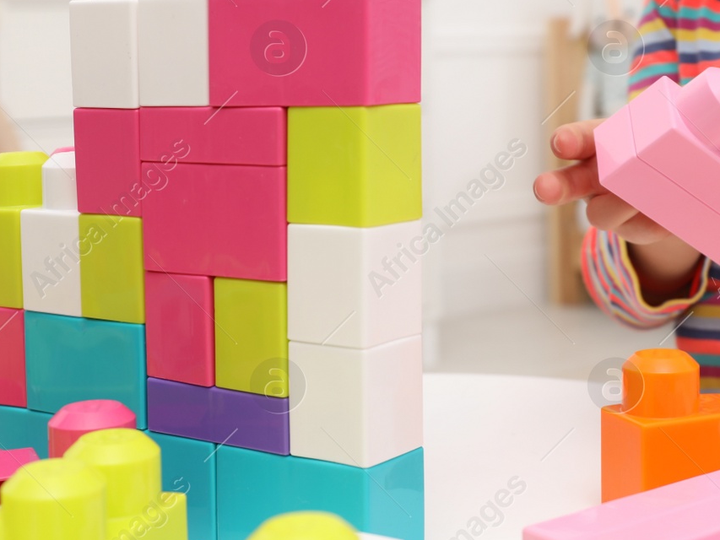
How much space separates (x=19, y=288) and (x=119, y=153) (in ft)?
0.28

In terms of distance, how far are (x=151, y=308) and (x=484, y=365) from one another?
147cm

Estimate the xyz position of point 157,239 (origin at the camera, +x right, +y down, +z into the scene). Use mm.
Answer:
(-80, -12, 449)

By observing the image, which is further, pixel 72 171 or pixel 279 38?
pixel 72 171

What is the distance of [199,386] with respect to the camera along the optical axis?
1.45ft

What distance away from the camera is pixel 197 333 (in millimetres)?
439

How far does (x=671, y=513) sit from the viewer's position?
14.5 inches

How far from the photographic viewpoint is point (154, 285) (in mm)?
453

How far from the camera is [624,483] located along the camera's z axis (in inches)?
17.9

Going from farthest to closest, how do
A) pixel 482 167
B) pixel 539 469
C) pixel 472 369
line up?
pixel 482 167, pixel 472 369, pixel 539 469

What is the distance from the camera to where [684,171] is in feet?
1.38

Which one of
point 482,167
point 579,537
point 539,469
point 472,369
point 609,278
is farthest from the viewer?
point 482,167

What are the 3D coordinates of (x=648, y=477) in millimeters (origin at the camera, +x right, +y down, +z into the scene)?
(117, 84, 446)

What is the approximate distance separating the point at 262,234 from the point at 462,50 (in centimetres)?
190

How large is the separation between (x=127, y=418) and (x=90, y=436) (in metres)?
0.05

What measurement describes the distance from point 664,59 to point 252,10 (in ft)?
1.64

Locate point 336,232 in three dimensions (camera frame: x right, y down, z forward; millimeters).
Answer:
(-8, -13, 395)

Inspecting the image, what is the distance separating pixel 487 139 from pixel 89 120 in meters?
1.91

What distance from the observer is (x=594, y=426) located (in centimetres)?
58

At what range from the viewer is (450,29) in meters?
2.22

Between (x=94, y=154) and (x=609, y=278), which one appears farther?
(x=609, y=278)

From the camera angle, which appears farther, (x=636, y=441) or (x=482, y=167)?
(x=482, y=167)

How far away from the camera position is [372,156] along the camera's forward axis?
39 cm
